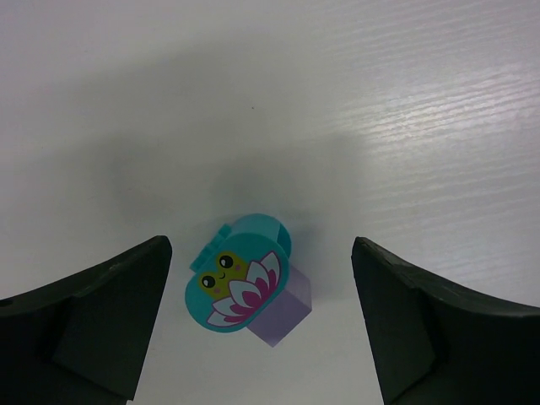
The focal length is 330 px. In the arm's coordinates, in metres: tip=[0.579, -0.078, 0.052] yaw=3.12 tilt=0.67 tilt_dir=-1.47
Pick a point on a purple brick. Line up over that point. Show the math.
Purple brick: pixel (289, 307)
Going straight down, the gripper lands at: (262, 236)
Gap right in the image ≈ 0.013 m
Gap up in the image ≈ -0.038 m
Image right, in the arm's axes = (cos(yaw), sin(yaw)) = (cos(3.12), sin(3.12)) = (-1.000, 0.022)
Image up, in the arm's axes = (-sin(yaw), cos(yaw)) = (-0.022, -1.000)
Move = gap right × image right + gap up × image up = 0.013 × (-1.000, 0.022) + (-0.038) × (-0.022, -1.000) = (-0.012, 0.038) m
New position = tip + move = (0.579, -0.078) + (-0.012, 0.038) = (0.567, -0.040) m
Distance to move = √((-0.012)² + 0.038²) = 0.040 m
Lined up to begin with (within 0.02 m)? 0.040 ≥ 0.02, so no
